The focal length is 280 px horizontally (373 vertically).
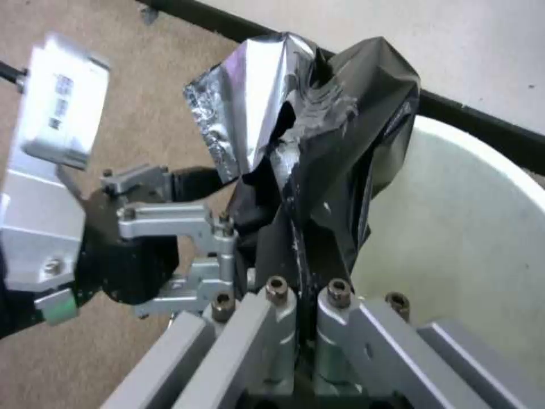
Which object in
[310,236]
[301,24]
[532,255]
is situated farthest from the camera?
[301,24]

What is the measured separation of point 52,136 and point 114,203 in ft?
0.14

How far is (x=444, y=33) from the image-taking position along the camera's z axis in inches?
16.94

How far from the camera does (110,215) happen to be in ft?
0.54

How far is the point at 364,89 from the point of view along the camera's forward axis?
131 millimetres

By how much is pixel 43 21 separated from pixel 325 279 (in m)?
1.10

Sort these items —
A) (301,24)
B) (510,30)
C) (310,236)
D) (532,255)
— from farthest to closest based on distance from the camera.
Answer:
(301,24), (510,30), (532,255), (310,236)

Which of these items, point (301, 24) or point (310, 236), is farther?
point (301, 24)

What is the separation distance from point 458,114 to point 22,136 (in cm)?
60.1

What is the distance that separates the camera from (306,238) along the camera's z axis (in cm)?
12.2

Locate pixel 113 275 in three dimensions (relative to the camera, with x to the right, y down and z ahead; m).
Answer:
(-0.088, 0.029, 0.154)

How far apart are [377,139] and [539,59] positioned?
43.5 centimetres

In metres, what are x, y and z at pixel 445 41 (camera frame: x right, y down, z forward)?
(0.281, -0.198, 0.437)

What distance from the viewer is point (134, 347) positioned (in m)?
0.47

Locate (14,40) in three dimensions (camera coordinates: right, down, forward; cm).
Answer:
(-75.5, -36.6, 80.9)

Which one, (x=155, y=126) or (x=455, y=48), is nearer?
(x=455, y=48)

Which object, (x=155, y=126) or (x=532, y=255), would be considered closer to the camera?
(x=532, y=255)

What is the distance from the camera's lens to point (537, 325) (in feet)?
0.62

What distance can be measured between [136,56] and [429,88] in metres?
0.70

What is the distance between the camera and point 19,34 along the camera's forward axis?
0.81 meters

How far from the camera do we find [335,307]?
0.300 ft

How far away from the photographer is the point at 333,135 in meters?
0.12

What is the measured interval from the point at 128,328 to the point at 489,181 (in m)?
0.53
